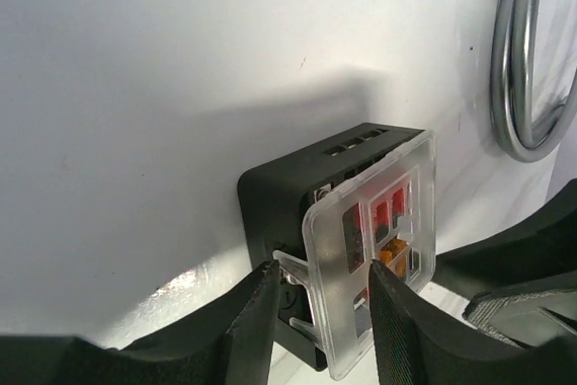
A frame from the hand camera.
Question: Is the hose at pixel (527, 140) less than 12 cm from the gripper's fingertips?
Answer: nope

